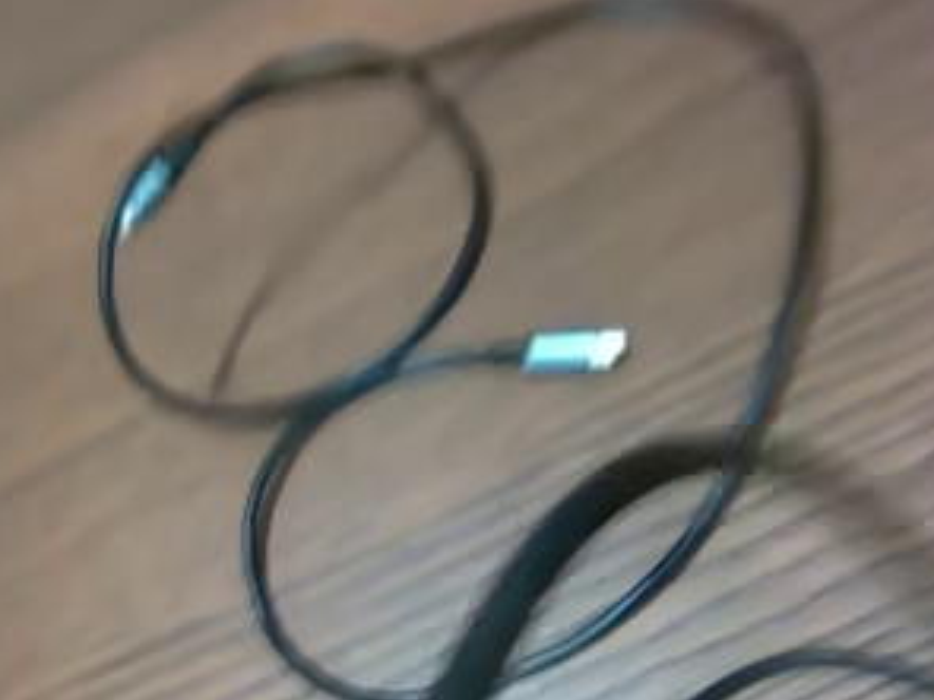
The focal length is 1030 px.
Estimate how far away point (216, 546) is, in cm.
35.4
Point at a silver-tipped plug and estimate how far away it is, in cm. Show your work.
Location: (574, 353)
Opposite edges: (523, 351), (625, 351)
Span in pixels = 625 - 523 = 102 px
Physical span ≈ 3.2 cm
Depth = focal length × physical span / span in pixels = 1030 × 3.2 / 102 = 32.3 cm
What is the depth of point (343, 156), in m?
0.391
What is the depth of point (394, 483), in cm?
33.9
